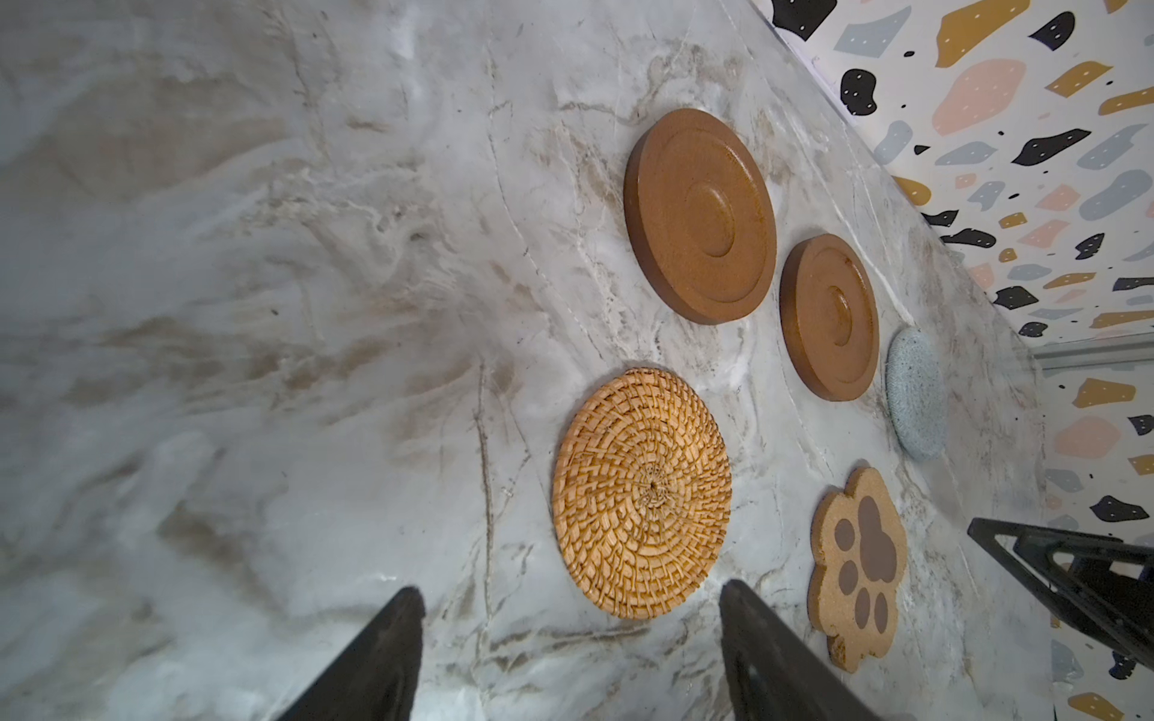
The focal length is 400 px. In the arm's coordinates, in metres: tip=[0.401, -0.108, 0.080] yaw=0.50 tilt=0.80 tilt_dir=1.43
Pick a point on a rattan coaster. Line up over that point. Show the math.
Rattan coaster: at (643, 491)
Spot straight below the gripper: (477, 544)
Gap right in the image ≈ 0.076 m
Gap up in the image ≈ 0.013 m
Image right, in the arm's axes = (cos(yaw), sin(yaw)) = (cos(0.50), sin(0.50)) = (0.878, 0.479)
Image up, in the arm's axes = (-sin(yaw), cos(yaw)) = (-0.479, 0.878)
Move = gap right × image right + gap up × image up = 0.076 × (0.878, 0.479) + 0.013 × (-0.479, 0.878) = (0.061, 0.048) m
New position = tip + move = (0.401, -0.108) + (0.061, 0.048) = (0.462, -0.060) m
Length of the move = √(0.061² + 0.048²) = 0.078 m
Lined up already (within 0.02 m)? 0.078 ≥ 0.02, so no
